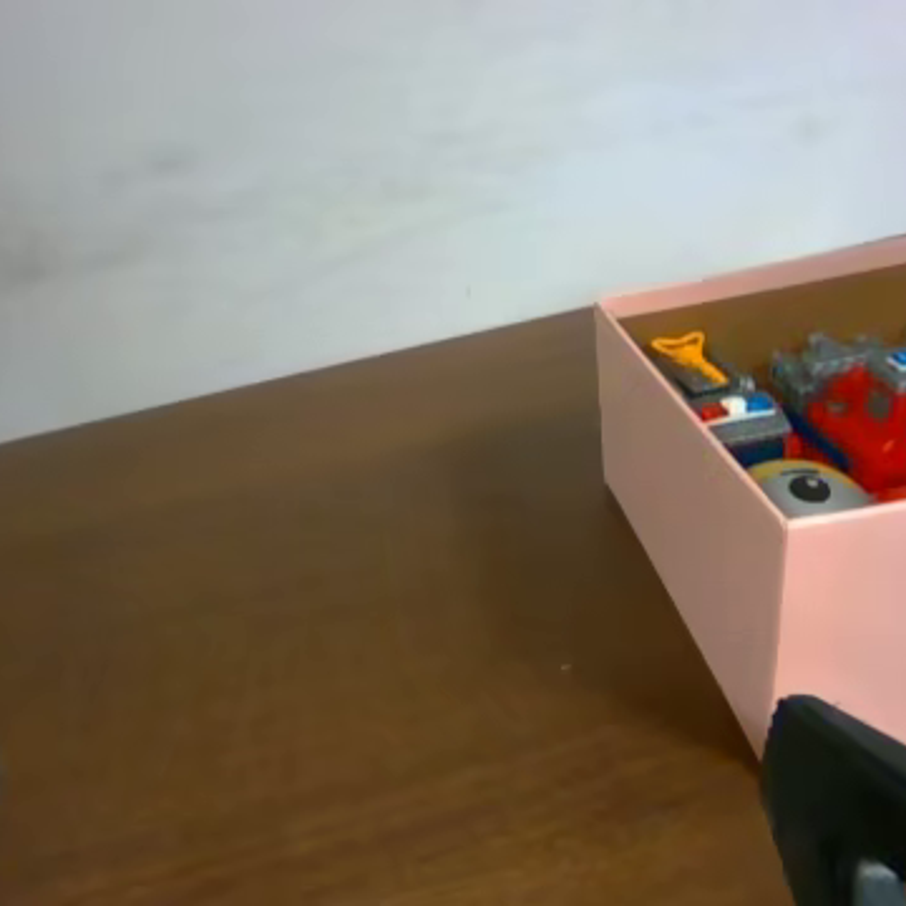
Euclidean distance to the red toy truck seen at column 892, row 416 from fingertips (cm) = 31.1
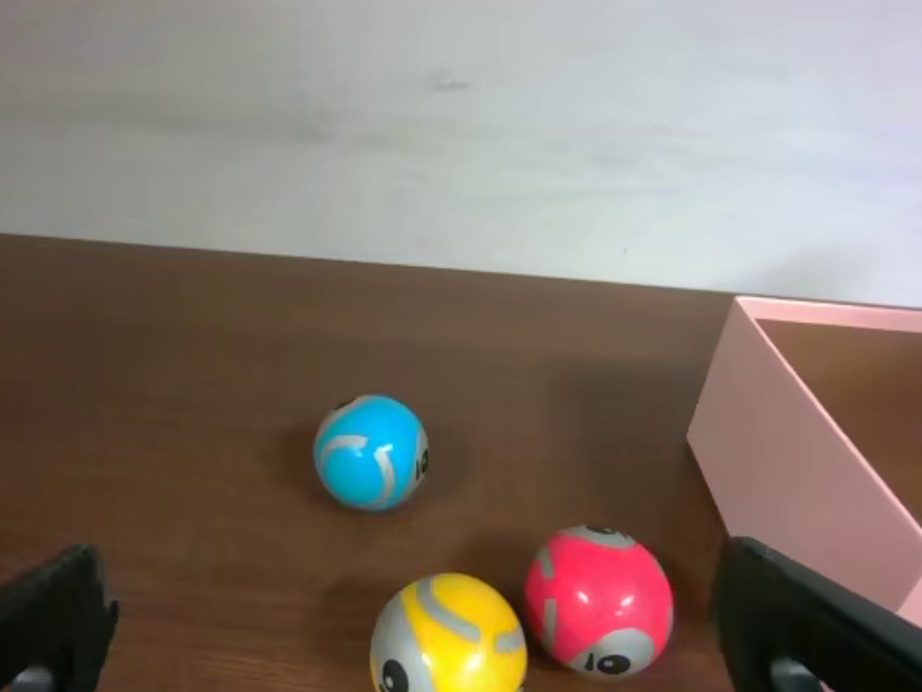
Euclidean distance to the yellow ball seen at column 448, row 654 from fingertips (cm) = 14.3
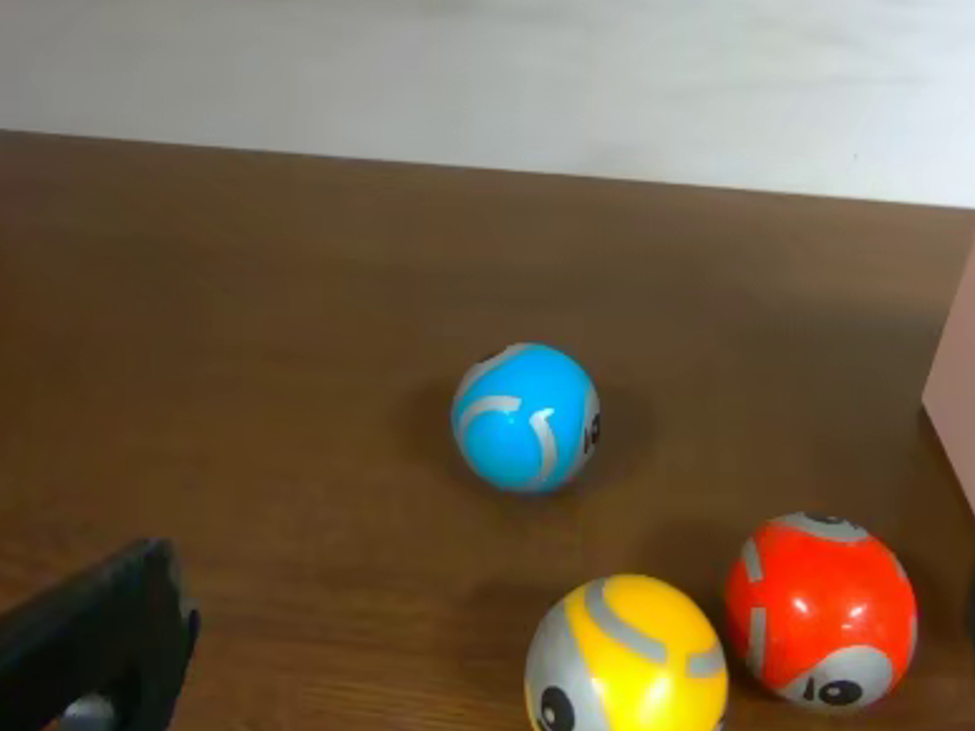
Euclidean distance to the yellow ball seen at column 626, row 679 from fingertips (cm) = 14.3
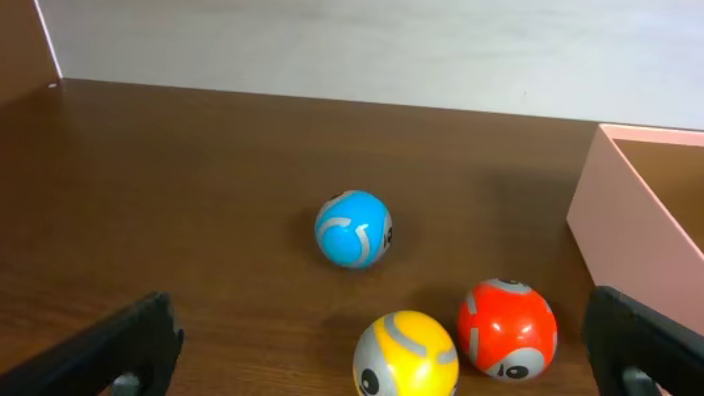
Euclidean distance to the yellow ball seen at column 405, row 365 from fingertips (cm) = 14.3
